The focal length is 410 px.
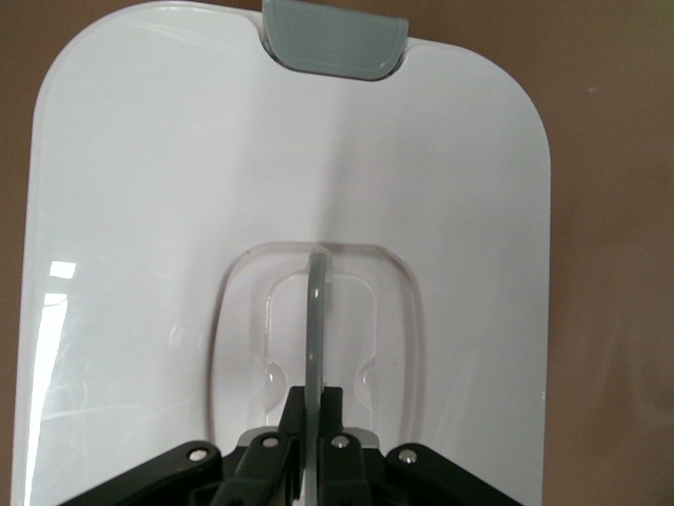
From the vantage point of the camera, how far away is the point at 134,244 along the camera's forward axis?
17.6 cm

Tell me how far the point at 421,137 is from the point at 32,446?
0.209 meters

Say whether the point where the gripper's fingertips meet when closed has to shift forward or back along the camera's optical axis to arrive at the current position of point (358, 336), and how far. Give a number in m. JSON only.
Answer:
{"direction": "forward", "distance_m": 0.035}

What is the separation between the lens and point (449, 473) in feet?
0.334

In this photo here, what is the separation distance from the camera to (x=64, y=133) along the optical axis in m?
0.165

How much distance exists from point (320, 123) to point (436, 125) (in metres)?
0.056

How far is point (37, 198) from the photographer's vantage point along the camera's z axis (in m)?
0.161

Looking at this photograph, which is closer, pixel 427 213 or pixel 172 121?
pixel 172 121

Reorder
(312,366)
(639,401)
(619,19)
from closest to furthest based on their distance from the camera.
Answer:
(312,366), (619,19), (639,401)

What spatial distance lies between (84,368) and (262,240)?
0.091 m

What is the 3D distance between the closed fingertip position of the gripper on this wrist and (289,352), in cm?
3.6

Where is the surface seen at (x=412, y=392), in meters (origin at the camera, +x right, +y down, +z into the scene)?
(0.035, 0.067, 0.201)

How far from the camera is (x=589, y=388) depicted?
1.565ft

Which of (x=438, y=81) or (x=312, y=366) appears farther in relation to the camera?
(x=438, y=81)

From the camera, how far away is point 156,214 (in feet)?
0.587

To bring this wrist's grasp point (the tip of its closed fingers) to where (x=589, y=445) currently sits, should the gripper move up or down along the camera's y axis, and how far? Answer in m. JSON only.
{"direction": "down", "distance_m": 0.163}

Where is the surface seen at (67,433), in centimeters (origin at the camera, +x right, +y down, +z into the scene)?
(-10.9, 7.0, 16.2)

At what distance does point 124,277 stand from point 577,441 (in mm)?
529

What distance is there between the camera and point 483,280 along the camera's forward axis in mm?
203

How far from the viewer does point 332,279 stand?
0.196 m

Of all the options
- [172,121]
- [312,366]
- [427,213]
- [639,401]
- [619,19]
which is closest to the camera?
[312,366]

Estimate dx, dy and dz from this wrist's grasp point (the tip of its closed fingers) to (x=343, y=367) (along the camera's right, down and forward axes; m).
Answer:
(0.012, -0.009, 0.033)

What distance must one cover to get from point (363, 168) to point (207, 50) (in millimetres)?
87

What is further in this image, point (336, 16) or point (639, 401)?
point (639, 401)

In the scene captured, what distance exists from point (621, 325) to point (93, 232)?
1.765 feet

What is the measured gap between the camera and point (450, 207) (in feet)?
0.660

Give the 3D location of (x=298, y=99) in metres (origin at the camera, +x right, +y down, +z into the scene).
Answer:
(-0.019, -0.074, 0.190)
